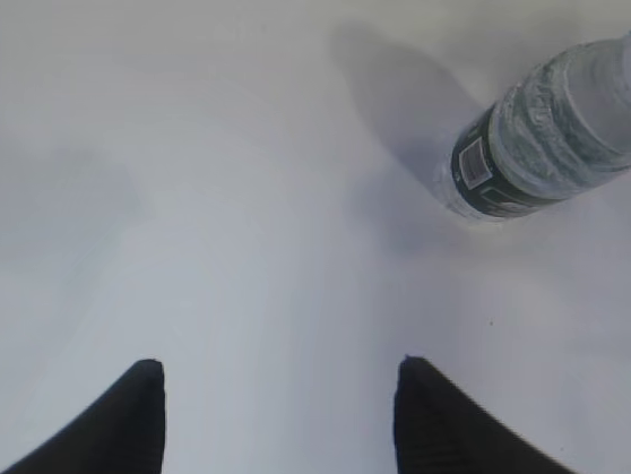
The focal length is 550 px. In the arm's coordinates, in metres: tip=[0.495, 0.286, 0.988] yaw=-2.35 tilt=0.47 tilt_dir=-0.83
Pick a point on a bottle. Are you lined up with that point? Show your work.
Bottle: at (552, 141)
Spot straight below the gripper: (264, 343)
Gap right in the picture ≈ 0.114 m
Gap up in the picture ≈ 0.089 m
Picture right, in the arm's axes = (cos(yaw), sin(yaw)) = (cos(-2.35), sin(-2.35)) = (-0.703, -0.711)
Picture up, in the arm's axes = (-sin(yaw), cos(yaw)) = (0.711, -0.703)
Move = gap right × picture right + gap up × picture up = 0.114 × (-0.703, -0.711) + 0.089 × (0.711, -0.703) = (-0.017, -0.144) m
Target = tip + move = (0.495, 0.286) + (-0.017, -0.144) = (0.478, 0.142) m
Length of the move = √((-0.017)² + (-0.144)²) = 0.145 m
Lined up (within 0.02 m)? 0.145 ≥ 0.02, so no
